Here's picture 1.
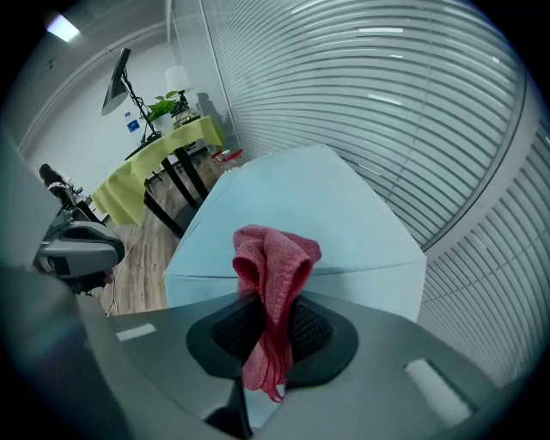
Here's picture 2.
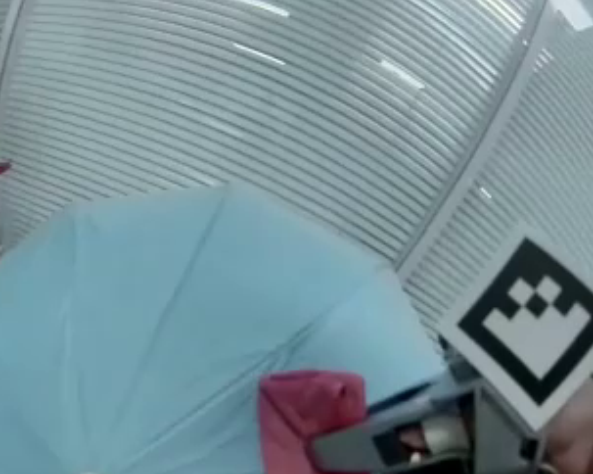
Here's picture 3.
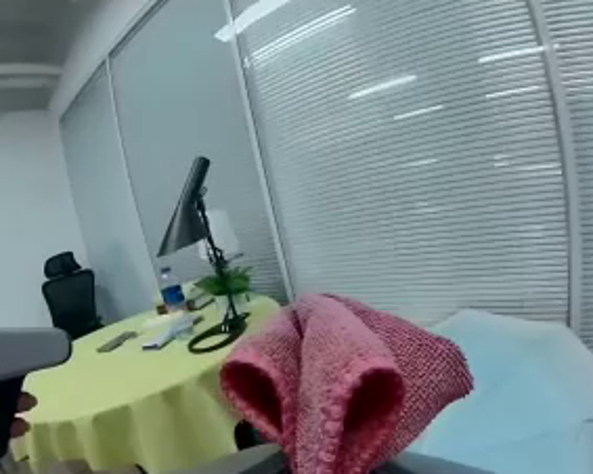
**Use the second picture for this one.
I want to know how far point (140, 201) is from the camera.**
I'd estimate 0.378 metres.

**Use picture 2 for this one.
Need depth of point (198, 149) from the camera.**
0.668 metres or so.

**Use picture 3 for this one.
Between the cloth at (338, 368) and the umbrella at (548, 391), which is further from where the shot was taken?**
Farther: the umbrella

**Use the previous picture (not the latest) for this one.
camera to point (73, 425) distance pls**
That's 0.146 metres.

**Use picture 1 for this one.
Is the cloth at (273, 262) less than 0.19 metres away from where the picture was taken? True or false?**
True

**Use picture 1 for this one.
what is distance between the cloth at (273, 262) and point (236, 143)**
Approximately 1.104 metres.

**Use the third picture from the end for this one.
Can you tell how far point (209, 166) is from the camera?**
The depth is 2.035 metres.

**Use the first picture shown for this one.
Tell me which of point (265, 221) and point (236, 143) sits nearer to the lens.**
Point (265, 221) is in front.

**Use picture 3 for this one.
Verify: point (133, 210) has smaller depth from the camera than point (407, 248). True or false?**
False

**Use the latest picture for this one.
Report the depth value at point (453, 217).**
1.042 metres from the camera.

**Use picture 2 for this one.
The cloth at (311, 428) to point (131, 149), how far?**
It comes to 0.708 metres.

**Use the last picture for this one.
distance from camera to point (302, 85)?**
1.265 metres, roughly.

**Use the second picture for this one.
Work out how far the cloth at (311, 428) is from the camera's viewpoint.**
0.179 metres from the camera.

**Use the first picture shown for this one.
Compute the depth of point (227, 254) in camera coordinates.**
Its depth is about 0.187 metres.

